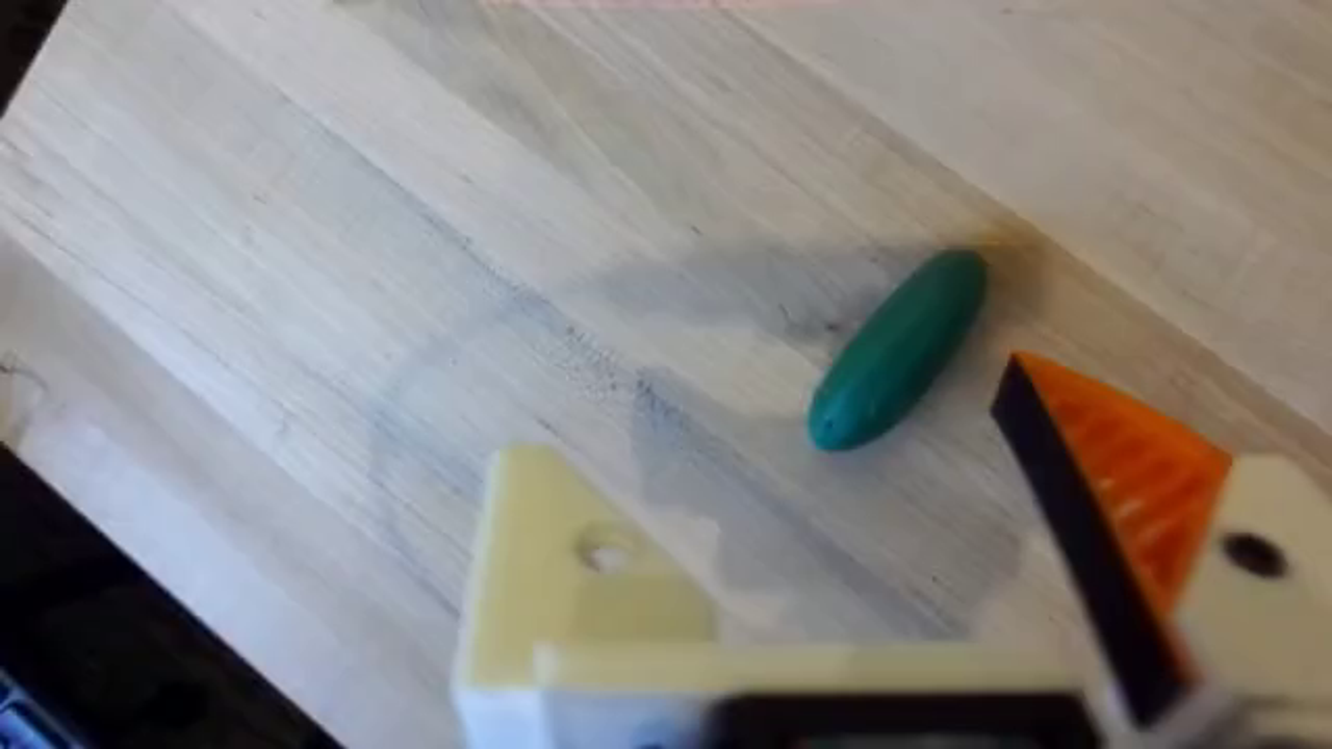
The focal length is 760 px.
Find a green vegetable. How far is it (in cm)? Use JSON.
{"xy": [900, 346], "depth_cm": 27.3}
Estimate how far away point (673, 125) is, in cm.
33.3
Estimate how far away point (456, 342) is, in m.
0.342
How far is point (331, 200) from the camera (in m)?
0.356
